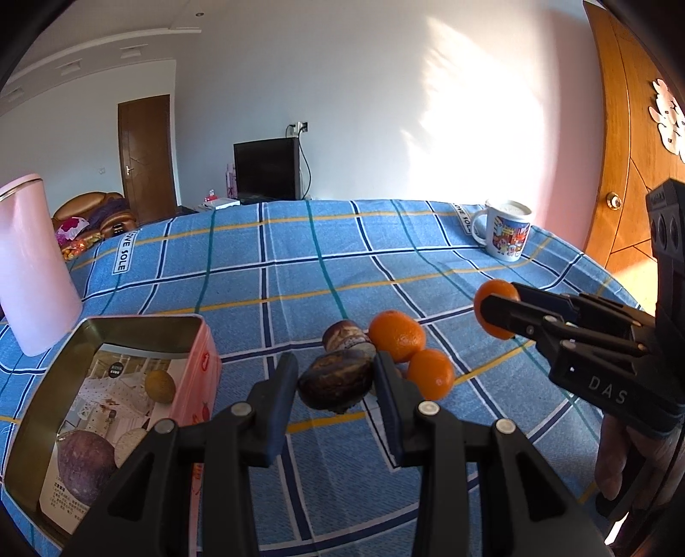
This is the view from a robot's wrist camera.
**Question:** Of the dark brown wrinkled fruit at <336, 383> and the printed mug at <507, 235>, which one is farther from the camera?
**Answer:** The printed mug

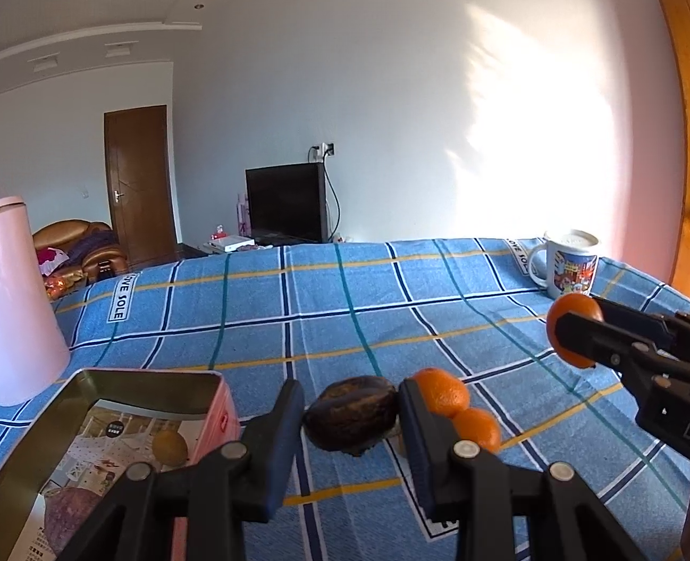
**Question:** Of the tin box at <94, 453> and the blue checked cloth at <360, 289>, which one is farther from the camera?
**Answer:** The blue checked cloth

